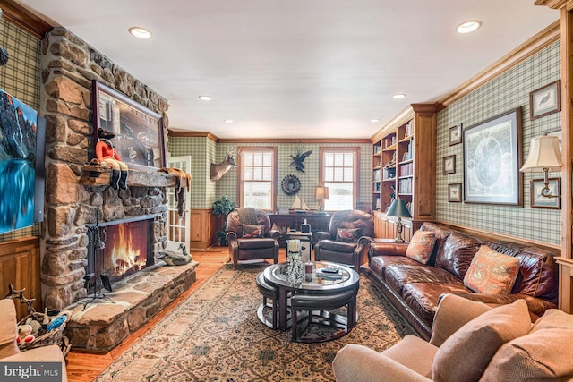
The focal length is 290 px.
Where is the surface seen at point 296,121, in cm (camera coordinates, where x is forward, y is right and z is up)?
(532, 19, 128)

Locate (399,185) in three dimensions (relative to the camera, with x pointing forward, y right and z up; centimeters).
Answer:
(502, 196, 9)

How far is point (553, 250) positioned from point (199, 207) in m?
5.74

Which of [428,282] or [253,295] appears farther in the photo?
[253,295]

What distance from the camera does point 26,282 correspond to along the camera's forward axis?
2.26m

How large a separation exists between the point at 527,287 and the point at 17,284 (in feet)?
12.7

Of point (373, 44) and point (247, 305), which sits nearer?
point (373, 44)

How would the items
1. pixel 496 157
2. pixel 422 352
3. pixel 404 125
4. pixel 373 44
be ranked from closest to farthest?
pixel 422 352
pixel 373 44
pixel 496 157
pixel 404 125

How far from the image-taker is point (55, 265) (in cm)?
235

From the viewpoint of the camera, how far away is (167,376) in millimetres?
2064

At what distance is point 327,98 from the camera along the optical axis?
3990mm

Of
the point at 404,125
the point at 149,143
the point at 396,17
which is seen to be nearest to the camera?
the point at 396,17

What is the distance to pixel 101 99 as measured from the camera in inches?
109

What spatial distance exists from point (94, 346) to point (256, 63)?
290 cm

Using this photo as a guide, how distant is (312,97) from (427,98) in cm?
158

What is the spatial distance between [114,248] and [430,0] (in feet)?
11.7

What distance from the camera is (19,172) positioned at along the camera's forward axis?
1.94 m

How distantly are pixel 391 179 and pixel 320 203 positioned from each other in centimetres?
189

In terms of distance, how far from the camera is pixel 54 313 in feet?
7.50

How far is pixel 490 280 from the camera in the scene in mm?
2369

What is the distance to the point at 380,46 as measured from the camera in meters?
2.55

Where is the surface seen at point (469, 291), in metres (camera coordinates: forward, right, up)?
(2.55, 1.61, -0.88)
